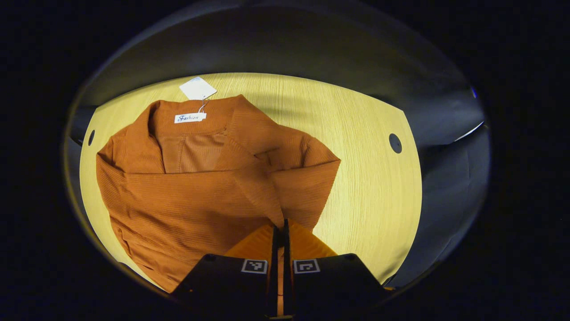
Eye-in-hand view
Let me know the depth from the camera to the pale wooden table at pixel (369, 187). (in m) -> From the lens, the pale wooden table at pixel (369, 187) is about 0.220 metres away.
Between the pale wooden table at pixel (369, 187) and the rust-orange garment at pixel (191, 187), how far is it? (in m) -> Measured point to point, the rust-orange garment at pixel (191, 187) and the pale wooden table at pixel (369, 187) are 0.284 metres apart.
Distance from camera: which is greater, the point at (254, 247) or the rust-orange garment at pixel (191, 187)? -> Ranking the point at (254, 247) and the rust-orange garment at pixel (191, 187) by depth, the farther comes out as the rust-orange garment at pixel (191, 187).
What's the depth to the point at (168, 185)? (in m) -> The point at (168, 185) is at a depth of 0.151 metres.
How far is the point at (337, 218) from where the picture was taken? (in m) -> The distance between the lens and the point at (337, 218) is 0.198 metres.
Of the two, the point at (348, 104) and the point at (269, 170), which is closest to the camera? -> Weighing the point at (348, 104) against the point at (269, 170) for camera distance, the nearer is the point at (269, 170).
